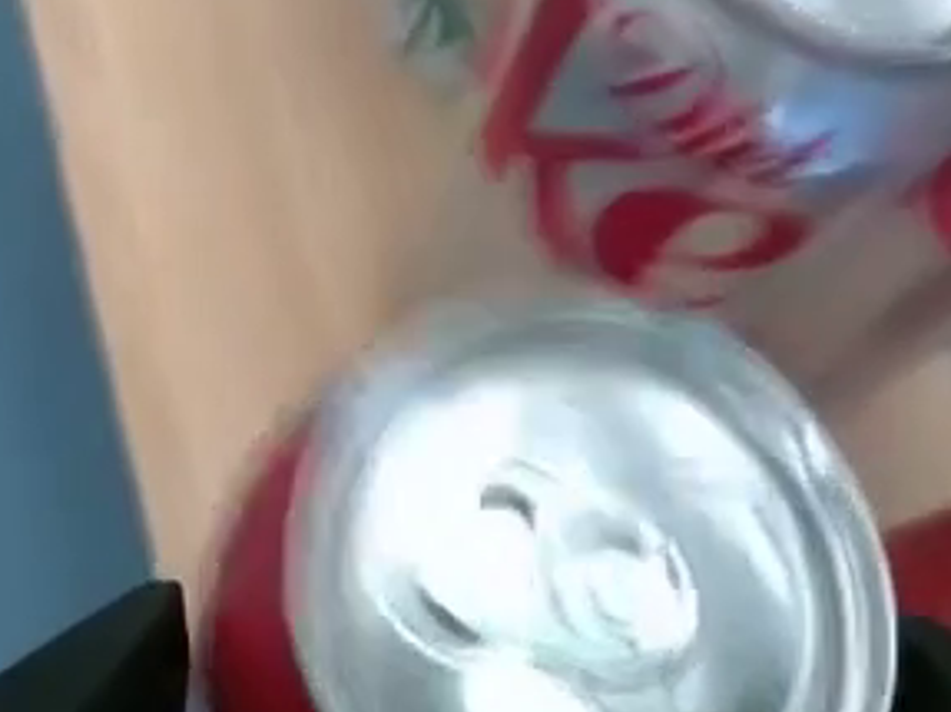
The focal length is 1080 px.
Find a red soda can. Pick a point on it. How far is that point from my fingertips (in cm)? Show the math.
Where the fingertips would meet: at (544, 661), depth ≈ 10.9 cm
Red soda can: at (548, 637), depth ≈ 7.7 cm
Ahead = object depth − fingertip depth = 7.7 − 10.9 = -3.2 cm
Right of the fingertips ≈ -0.3 cm
Down from the fingertips ≈ -0.7 cm
Distance = √(ahead² + right² + down²) = √((-3.2)² + (-0.3)² + (-0.7)²) = 3.3 cm
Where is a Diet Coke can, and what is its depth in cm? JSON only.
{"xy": [753, 21], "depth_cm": 12.3}
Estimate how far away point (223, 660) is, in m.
0.087
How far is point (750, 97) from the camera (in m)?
0.127
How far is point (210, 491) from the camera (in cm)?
20.9
